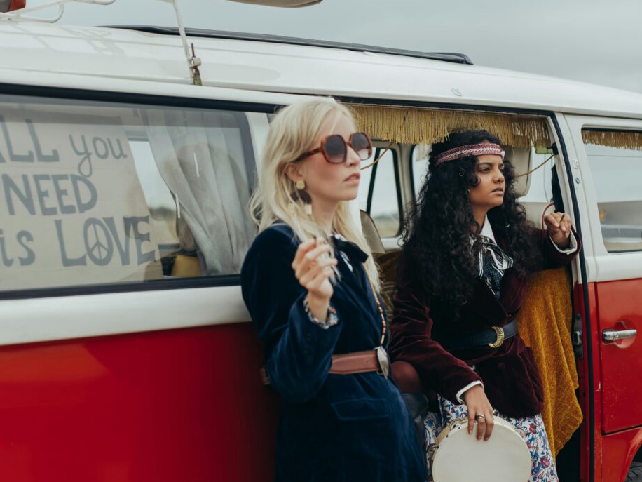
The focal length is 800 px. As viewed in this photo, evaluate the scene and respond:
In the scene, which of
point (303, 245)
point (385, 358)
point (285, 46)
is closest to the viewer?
point (303, 245)

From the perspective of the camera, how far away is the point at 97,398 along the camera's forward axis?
210cm

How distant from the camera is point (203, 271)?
7.98ft

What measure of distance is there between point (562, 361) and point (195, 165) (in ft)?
6.16

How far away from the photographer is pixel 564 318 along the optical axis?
3.51 meters

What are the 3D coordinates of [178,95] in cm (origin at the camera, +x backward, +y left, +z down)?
(-238, 43, -44)

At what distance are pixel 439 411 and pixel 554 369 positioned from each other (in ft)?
2.19

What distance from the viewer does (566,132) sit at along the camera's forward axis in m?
3.60

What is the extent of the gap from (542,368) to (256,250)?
1786 millimetres

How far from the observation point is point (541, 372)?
3414 mm

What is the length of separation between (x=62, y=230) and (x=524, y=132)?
2.18 meters

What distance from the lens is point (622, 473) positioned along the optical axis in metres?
3.55

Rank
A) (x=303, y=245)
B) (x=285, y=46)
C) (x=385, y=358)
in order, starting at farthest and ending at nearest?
(x=285, y=46) > (x=385, y=358) > (x=303, y=245)

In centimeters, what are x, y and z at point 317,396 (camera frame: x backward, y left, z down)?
(-215, 1, 42)

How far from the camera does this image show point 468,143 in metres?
3.21

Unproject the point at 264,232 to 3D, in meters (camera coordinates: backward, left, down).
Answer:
(-2.12, 0.15, -0.02)

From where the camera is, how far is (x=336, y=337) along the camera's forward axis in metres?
1.98

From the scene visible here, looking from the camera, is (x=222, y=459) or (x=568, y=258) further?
(x=568, y=258)

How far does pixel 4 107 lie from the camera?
2118mm

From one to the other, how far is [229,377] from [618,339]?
6.44 feet

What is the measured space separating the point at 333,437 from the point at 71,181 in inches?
39.6

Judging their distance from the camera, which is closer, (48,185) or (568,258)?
(48,185)
